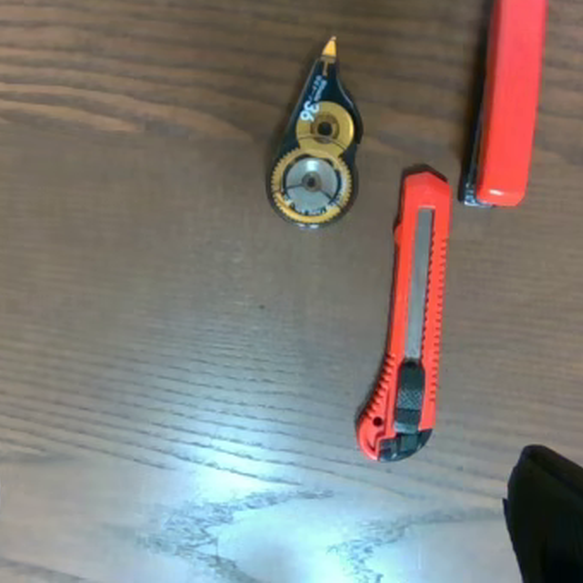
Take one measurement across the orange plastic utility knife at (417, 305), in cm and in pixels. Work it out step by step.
Real size ≈ 14.6 cm
Edges: (389, 460), (442, 178)
Size in pixels = √((442 - 389)² + (460 - 178)²) = 287 px
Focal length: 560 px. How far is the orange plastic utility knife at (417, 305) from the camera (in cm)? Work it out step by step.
Distance from the camera = focal length × real size / size in pixels = 560 × 14.6 / 287 = 28.5 cm
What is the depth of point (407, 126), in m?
0.292
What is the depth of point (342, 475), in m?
0.296
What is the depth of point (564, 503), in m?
0.079
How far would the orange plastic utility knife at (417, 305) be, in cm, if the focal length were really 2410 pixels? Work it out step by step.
Distance from the camera = focal length × real size / size in pixels = 2410 × 14.6 / 287 = 122.6 cm
